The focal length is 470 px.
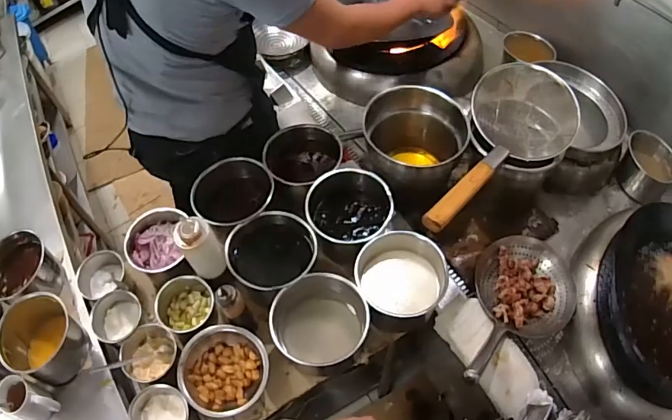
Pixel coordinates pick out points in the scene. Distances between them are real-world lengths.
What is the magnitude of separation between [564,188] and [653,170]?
0.284m

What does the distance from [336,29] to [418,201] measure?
39.7cm

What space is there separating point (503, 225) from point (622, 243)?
0.312 m

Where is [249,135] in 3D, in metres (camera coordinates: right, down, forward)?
(-0.191, -0.169, 1.031)

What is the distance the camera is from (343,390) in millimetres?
1346

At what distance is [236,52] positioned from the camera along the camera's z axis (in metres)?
0.899

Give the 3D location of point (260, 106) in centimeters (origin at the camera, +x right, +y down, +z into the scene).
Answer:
(-16.6, -23.6, 103.6)

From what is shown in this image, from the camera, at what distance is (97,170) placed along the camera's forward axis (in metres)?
2.003

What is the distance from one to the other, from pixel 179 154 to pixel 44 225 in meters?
0.382

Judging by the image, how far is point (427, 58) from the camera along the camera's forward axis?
121.4 centimetres

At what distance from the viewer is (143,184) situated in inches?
76.93

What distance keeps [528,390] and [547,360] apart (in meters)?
0.139

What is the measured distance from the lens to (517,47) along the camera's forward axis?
129.8 centimetres

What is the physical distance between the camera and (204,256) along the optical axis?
2.727ft

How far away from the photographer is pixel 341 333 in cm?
86.0

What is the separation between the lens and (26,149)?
110.2 centimetres

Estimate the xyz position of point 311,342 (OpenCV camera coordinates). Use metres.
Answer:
(-0.043, 0.244, 0.843)
